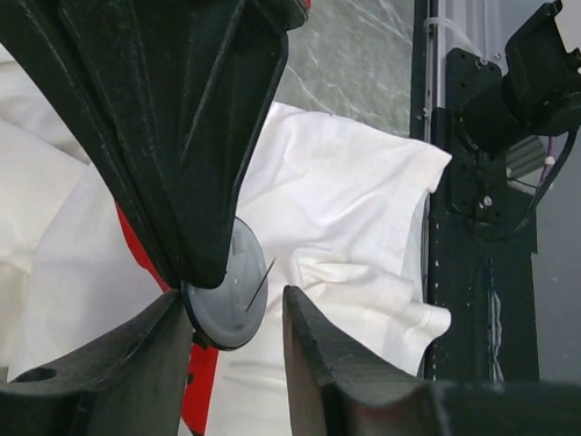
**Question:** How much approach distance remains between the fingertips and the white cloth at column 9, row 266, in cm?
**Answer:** Close to 7.6 centimetres.

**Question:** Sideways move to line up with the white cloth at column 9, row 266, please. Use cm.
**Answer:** I'd say 14.1 centimetres to the left.

